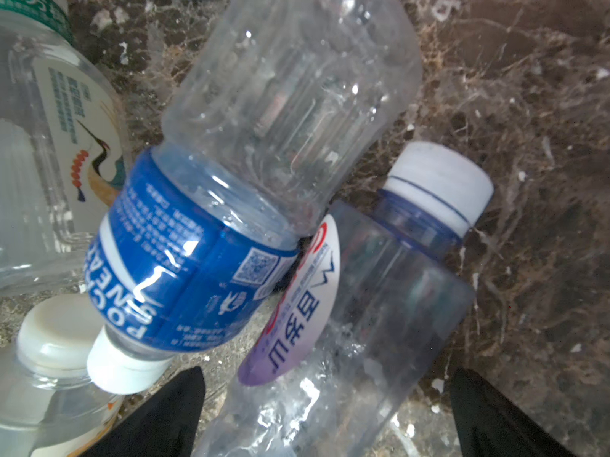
point x=177, y=131 z distance from camera - 8.0 cm
point x=237, y=236/point x=147, y=37 closer to camera - Point x=237, y=236
real distance point x=467, y=201 to point x=581, y=419 - 10.6 cm
point x=534, y=64 camera distance - 10.0 cm
point x=467, y=201-point x=581, y=419 closer to camera - Point x=467, y=201
point-to-point distance point x=534, y=64–point x=237, y=236 - 13.4 cm
point x=285, y=433 distance to camera - 7.6 cm
